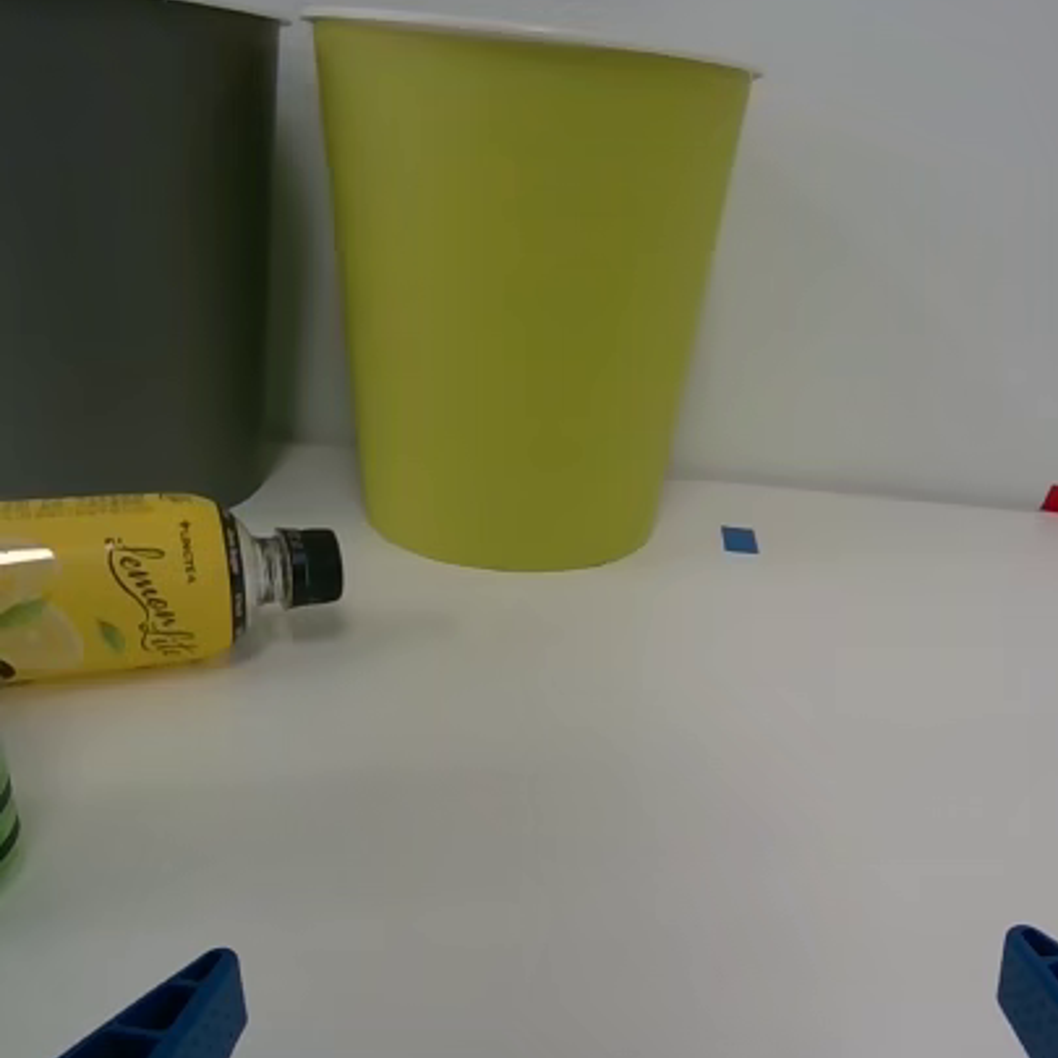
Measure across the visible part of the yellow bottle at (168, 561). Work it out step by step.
True span ≈ 6.3 cm
Opposite edges: (165, 496), (173, 668)
Apparent span = sqrt((173 - 165)^2 + (668 - 496)^2) = 172 px
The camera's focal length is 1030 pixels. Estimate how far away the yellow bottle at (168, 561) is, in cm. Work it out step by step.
Depth = focal length * true span / apparent span = 1030 * 6.3 / 172 = 37.7 cm
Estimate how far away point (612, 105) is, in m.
0.393
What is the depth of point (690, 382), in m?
0.638
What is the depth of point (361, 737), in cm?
36.4
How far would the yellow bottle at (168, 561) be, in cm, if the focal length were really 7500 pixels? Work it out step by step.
Depth = focal length * true span / apparent span = 7500 * 6.3 / 172 = 274.7 cm
